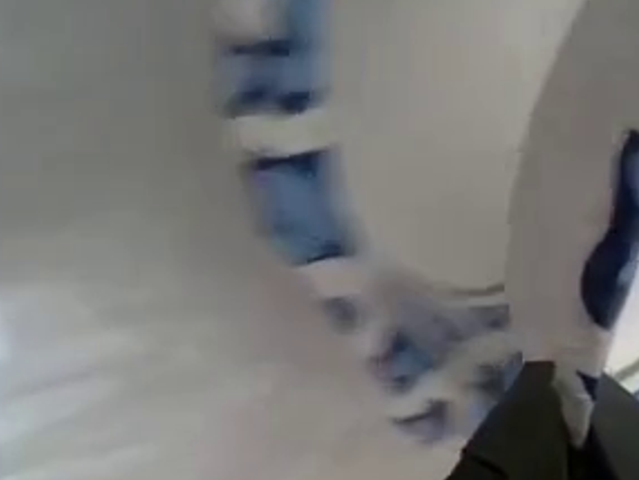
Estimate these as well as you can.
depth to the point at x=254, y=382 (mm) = 228
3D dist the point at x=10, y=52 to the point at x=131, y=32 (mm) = 28
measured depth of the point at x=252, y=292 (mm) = 223
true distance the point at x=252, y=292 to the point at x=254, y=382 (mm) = 28
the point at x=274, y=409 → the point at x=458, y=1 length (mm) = 141
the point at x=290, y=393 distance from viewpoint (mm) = 237
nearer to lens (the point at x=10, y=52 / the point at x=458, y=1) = point at x=10, y=52
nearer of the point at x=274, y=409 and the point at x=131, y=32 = point at x=131, y=32
